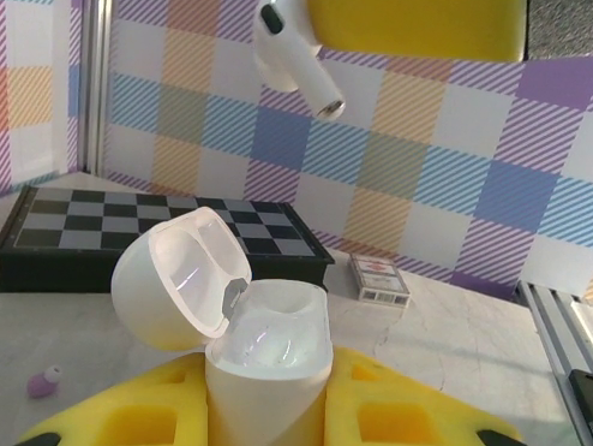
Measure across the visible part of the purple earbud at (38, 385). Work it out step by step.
Real span ≈ 2.6 cm
Endpoints: (27, 392), (60, 375)
Apparent span = √((60 − 27)² + (392 − 375)²) = 37 px
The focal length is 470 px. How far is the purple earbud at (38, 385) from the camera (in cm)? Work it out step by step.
Depth = focal length × real span / apparent span = 470 × 2.6 / 37 = 33.0 cm
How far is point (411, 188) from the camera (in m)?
0.702
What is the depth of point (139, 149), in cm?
83.4
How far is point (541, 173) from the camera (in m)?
0.640
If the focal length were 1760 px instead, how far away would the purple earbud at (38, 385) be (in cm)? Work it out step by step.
Depth = focal length × real span / apparent span = 1760 × 2.6 / 37 = 123.7 cm
